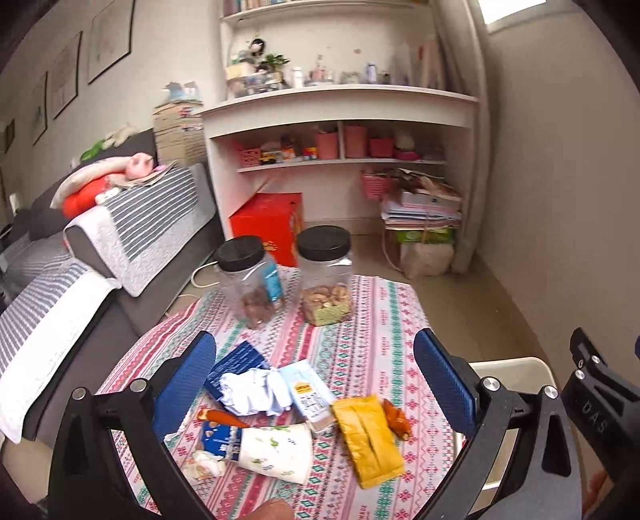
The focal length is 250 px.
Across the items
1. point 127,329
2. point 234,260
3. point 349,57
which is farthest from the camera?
point 349,57

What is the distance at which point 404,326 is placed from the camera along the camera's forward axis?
1.414ft

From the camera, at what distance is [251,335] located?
45.6 centimetres

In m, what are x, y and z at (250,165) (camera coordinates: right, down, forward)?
(-0.308, -0.472, 1.079)

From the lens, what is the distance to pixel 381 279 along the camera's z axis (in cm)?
56.1

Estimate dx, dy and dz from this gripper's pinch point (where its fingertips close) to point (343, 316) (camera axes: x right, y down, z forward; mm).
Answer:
(55, 66, 332)

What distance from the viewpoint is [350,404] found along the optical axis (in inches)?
11.24

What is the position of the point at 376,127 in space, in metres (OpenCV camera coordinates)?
(0.283, -0.636, 0.987)

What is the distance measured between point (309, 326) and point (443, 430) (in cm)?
31.0

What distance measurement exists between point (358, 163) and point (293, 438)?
119.7 centimetres

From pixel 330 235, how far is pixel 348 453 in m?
0.339

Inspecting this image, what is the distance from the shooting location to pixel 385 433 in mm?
256

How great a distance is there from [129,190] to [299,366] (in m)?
0.822

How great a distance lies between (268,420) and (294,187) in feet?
3.749

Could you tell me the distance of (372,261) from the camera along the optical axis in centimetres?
112.0

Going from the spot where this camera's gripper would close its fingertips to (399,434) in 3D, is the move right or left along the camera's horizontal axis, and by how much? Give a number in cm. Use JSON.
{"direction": "right", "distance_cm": 11.3}

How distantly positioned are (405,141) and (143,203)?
1073 millimetres

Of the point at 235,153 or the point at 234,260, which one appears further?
the point at 235,153

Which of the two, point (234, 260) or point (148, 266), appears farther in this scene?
point (148, 266)

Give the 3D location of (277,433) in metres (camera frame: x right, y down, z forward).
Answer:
(-0.045, 0.202, 0.240)

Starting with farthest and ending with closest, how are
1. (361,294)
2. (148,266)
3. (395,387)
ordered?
(148,266), (361,294), (395,387)

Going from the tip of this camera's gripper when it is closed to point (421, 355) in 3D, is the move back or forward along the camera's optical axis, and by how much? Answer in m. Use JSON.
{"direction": "back", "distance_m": 0.031}

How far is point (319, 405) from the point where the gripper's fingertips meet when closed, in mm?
230

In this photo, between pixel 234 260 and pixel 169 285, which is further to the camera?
pixel 169 285

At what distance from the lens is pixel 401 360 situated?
1.204 ft

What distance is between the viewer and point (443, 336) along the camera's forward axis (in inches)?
27.90

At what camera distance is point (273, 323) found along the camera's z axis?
47.8 cm
